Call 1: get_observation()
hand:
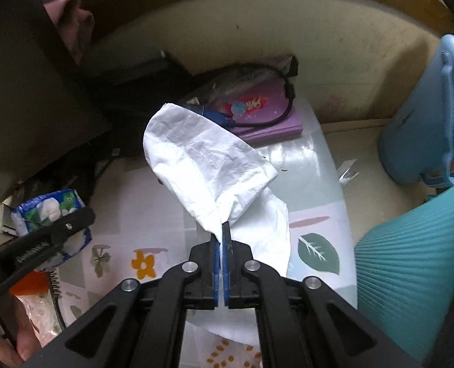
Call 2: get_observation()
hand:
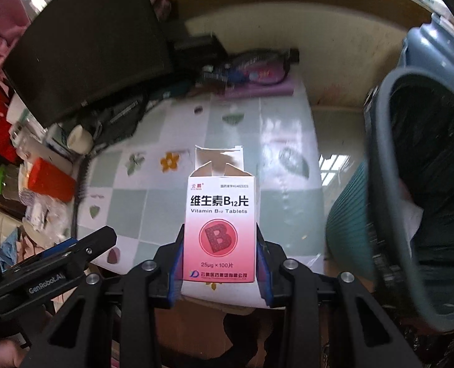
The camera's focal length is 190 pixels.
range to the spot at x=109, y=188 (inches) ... 14.5
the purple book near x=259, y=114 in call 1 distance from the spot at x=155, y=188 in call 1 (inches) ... 6.8
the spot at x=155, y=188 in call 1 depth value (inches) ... 10.0
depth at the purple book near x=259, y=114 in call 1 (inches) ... 9.3
